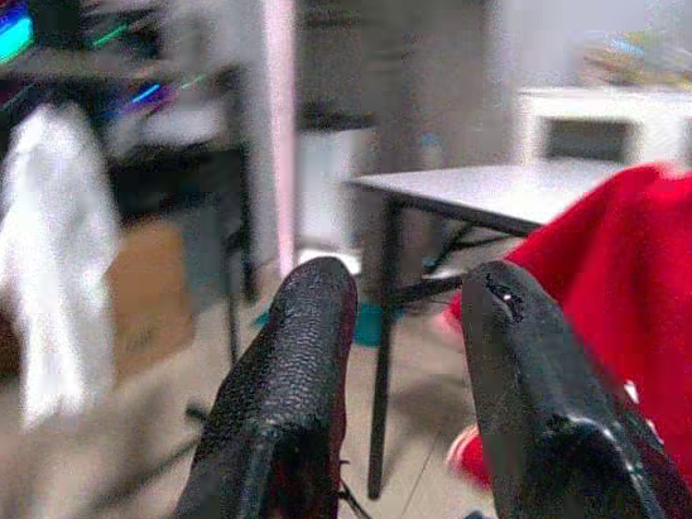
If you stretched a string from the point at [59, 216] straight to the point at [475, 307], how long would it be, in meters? About 0.845 m
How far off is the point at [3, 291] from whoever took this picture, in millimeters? About 721 mm
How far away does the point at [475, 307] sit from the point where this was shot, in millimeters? About 85 mm
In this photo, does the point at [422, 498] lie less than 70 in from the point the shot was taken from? Yes
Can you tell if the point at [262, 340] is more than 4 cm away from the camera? Yes
